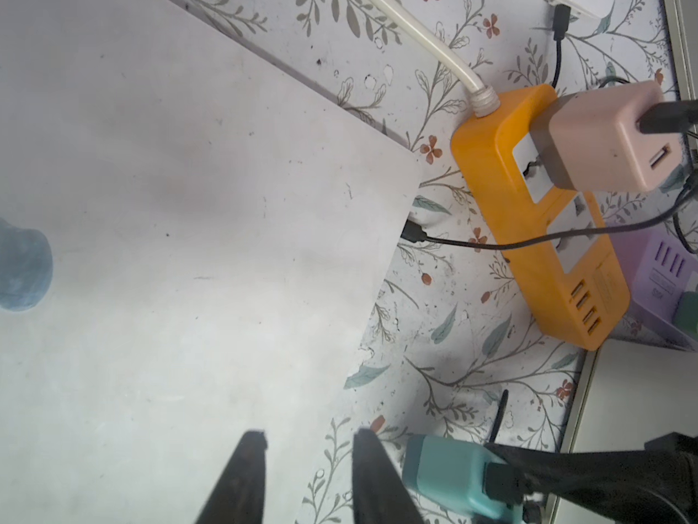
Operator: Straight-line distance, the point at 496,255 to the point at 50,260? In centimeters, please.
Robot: The real-world distance between the point at 496,255 and the point at 50,260 is approximately 22.0 centimeters.
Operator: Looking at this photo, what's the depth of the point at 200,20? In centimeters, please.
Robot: From the viewpoint of this photo, the point at 200,20 is 13.0 centimeters away.
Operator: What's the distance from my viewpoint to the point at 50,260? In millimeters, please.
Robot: In this image, the depth of the point at 50,260 is roughly 122 millimeters.
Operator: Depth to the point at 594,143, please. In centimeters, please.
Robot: The distance between the lens and the point at 594,143 is 17.2 centimeters.
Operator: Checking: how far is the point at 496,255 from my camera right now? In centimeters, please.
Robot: The z-distance from the camera to the point at 496,255 is 22.9 centimeters.
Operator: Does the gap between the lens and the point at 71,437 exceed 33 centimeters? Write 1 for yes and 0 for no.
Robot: 0
